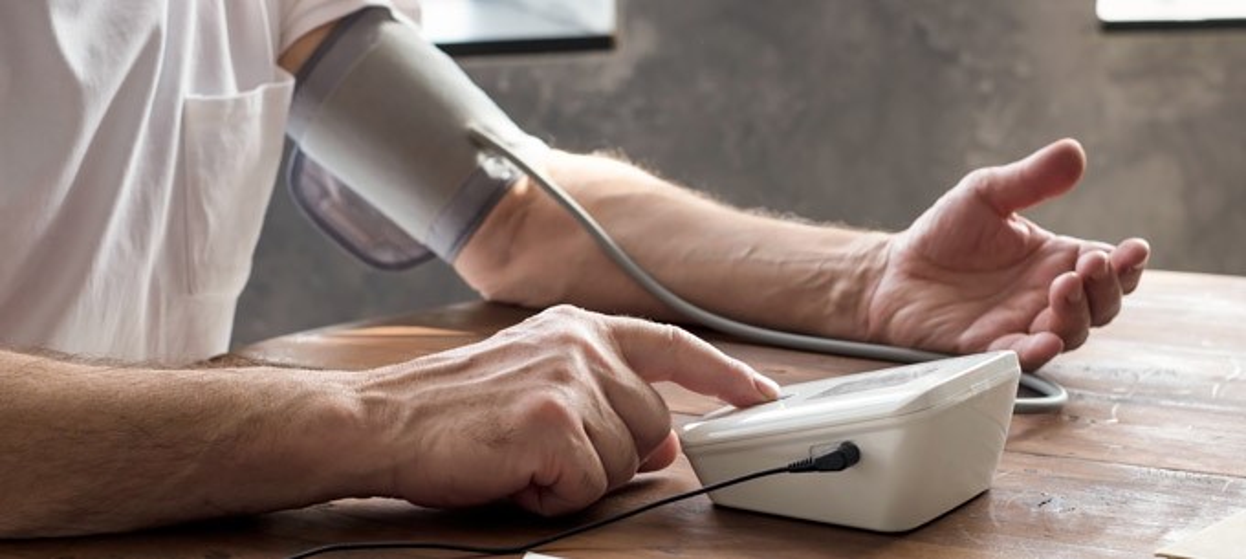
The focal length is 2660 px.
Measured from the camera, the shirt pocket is 1.60 m away.
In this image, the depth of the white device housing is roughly 1.11 m.
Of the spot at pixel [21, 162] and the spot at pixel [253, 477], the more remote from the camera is the spot at pixel [21, 162].
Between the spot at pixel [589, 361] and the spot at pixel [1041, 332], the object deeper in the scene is the spot at pixel [1041, 332].
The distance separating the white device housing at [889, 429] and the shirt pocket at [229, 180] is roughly 0.62 m.
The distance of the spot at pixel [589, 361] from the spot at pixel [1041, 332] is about 0.37 m.
